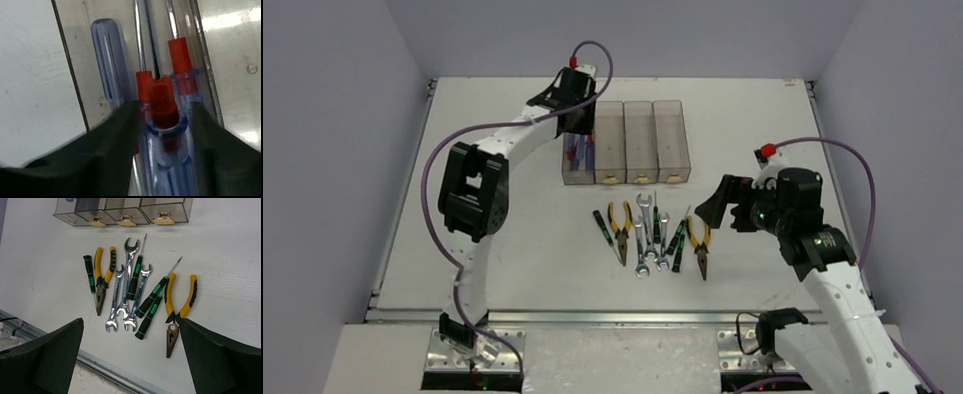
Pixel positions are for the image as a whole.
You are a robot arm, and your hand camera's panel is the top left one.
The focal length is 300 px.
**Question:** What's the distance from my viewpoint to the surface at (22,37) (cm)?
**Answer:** 21.7

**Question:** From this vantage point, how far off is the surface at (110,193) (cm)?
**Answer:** 9.2

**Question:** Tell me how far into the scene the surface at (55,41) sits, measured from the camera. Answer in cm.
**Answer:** 21.4

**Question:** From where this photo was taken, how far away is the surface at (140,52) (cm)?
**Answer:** 20.3

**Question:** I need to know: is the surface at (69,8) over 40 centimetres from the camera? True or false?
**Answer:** False.

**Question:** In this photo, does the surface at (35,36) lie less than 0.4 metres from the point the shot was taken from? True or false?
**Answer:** True.

